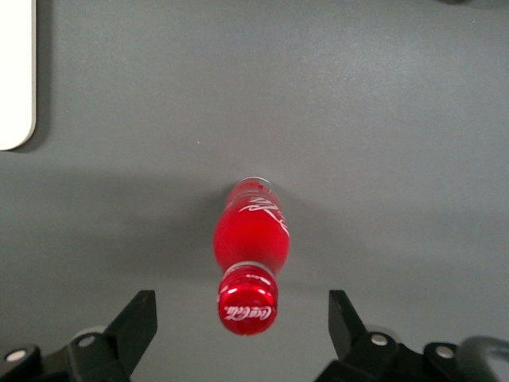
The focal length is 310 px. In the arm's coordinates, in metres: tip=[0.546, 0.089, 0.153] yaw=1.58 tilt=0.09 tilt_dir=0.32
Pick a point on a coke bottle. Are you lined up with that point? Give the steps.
Coke bottle: pixel (250, 239)
Where the gripper would land: (238, 296)
Offset right in the image ≈ 0.006 m
Offset up in the image ≈ 0.022 m
Image right, in the arm's axes = (cos(yaw), sin(yaw)) = (cos(1.58), sin(1.58)) = (-0.009, 1.000)
Image up, in the arm's axes = (-sin(yaw), cos(yaw)) = (-1.000, -0.009)
Move = offset right × image right + offset up × image up = 0.006 × (-0.009, 1.000) + 0.022 × (-1.000, -0.009) = (-0.022, 0.006) m
New position = tip + move = (0.546, 0.089) + (-0.022, 0.006) = (0.524, 0.095) m
Length of the move = √((-0.022)² + 0.006²) = 0.023 m
Lined up (within 0.02 m)? 0.023 ≥ 0.02, so no
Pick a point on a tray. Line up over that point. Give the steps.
Tray: pixel (16, 72)
Where the gripper would land: (238, 296)
Offset right in the image ≈ -0.205 m
Offset up in the image ≈ 0.137 m
Image right, in the arm's axes = (cos(yaw), sin(yaw)) = (cos(1.58), sin(1.58)) = (-0.009, 1.000)
Image up, in the arm's axes = (-sin(yaw), cos(yaw)) = (-1.000, -0.009)
Move = offset right × image right + offset up × image up = -0.205 × (-0.009, 1.000) + 0.137 × (-1.000, -0.009) = (-0.135, -0.206) m
New position = tip + move = (0.546, 0.089) + (-0.135, -0.206) = (0.411, -0.117) m
Length of the move = √((-0.135)² + (-0.206)²) = 0.246 m
Lined up already (within 0.02 m)? 0.246 ≥ 0.02, so no
